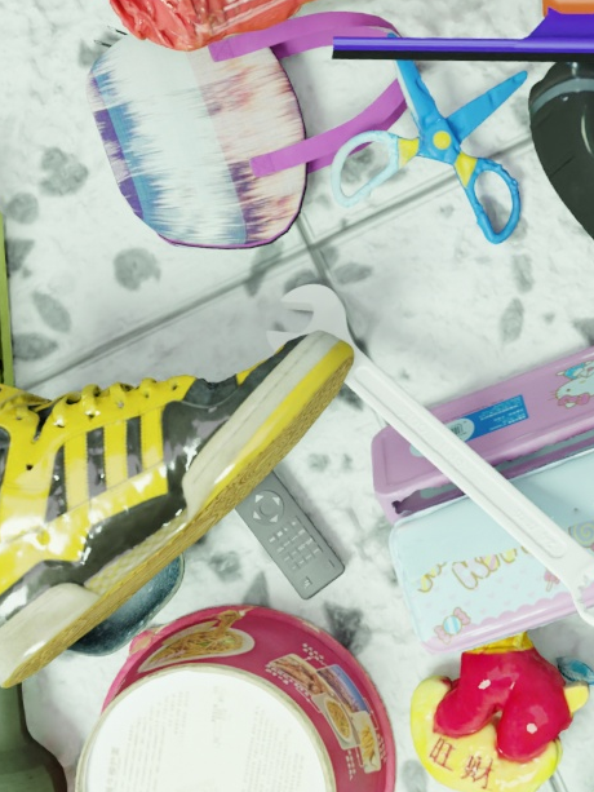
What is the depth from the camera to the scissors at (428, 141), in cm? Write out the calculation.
Edges: (330, 183), (518, 183)
Real span across the view ≈ 10.1 cm
Span in pixels = 518 − 330 = 188 px
Focal length ≈ 1180 px
Depth = focal length × real span / span in pixels = 1180 × 10.1 / 188 = 63.4 cm
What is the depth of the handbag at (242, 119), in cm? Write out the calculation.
Edges: (88, 101), (406, 103)
Real span across the view ≈ 17.4 cm
Span in pixels = √((406 − 88)² + (103 − 101)²) = 318 px
Depth = focal length × real span / span in pixels = 1180 × 17.4 / 318 = 64.6 cm
